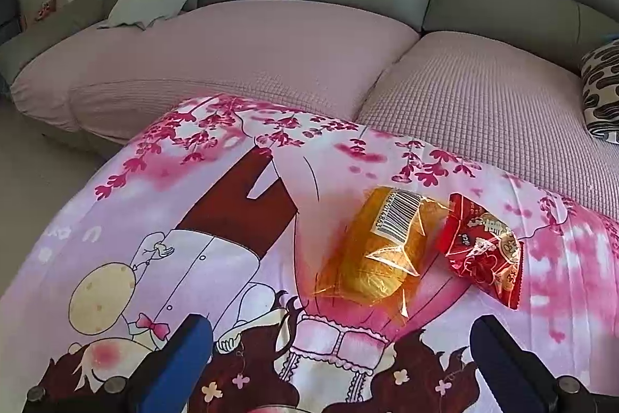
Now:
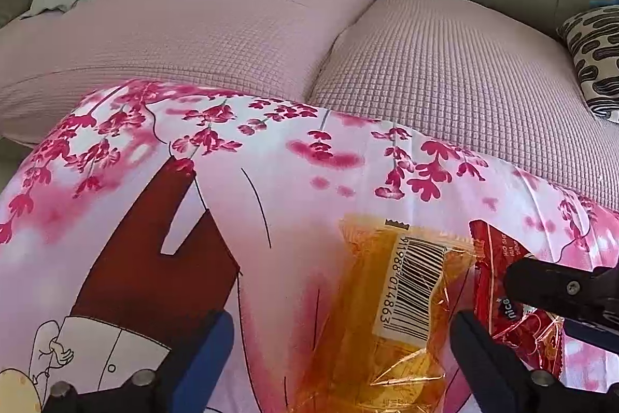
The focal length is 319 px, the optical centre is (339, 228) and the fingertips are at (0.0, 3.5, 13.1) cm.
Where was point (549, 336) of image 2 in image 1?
[506, 273]
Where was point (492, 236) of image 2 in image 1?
[465, 202]
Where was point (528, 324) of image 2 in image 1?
[486, 260]
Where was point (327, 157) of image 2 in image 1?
[361, 155]
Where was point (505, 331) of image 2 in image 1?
[462, 254]
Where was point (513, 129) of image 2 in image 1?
[512, 147]
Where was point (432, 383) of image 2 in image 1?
[409, 279]
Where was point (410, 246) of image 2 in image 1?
[399, 192]
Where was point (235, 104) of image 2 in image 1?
[300, 118]
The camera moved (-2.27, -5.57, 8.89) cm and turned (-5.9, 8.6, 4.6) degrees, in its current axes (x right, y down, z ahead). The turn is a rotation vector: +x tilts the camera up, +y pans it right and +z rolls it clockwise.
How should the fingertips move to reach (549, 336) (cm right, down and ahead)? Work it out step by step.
Same point in image 1: (506, 273)
Lens distortion: too large to triangulate
Estimated depth ≈ 13.7 cm
Right of the camera ≈ 11.3 cm
Down from the camera ≈ 5.8 cm
From the fingertips = (right, down, depth) - fingertips = (11.3, 5.8, 13.7) - (0.0, 3.5, 13.1) = (11.3, 2.3, 0.6) cm
Would the fingertips close on that exact spot? no
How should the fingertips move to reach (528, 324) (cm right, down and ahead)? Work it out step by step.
Same point in image 1: (486, 260)
Lens distortion: too large to triangulate
Estimated depth ≈ 13.5 cm
Right of the camera ≈ 9.5 cm
Down from the camera ≈ 4.8 cm
From the fingertips = (right, down, depth) - fingertips = (9.5, 4.8, 13.5) - (0.0, 3.5, 13.1) = (9.5, 1.3, 0.4) cm
Would the fingertips close on that exact spot? no
